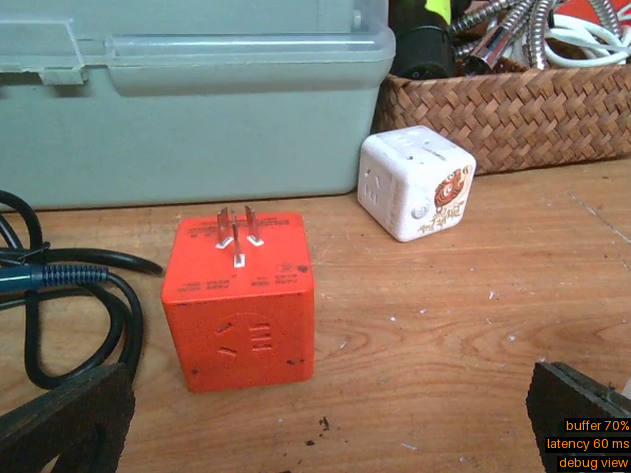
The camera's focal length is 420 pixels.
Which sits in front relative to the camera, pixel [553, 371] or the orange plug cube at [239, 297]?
pixel [553, 371]
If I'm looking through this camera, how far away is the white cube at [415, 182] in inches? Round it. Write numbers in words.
ten inches
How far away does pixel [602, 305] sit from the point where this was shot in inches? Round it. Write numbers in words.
nine inches
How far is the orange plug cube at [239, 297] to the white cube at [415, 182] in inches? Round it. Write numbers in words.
five inches
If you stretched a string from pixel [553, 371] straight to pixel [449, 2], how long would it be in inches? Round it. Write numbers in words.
thirteen inches
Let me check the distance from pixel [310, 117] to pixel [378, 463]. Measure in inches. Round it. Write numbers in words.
eight inches
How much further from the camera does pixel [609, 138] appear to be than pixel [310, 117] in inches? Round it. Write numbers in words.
three inches
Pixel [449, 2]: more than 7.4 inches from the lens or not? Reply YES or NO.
YES
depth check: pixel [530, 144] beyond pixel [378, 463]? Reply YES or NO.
YES
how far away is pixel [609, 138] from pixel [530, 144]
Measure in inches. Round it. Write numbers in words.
three inches
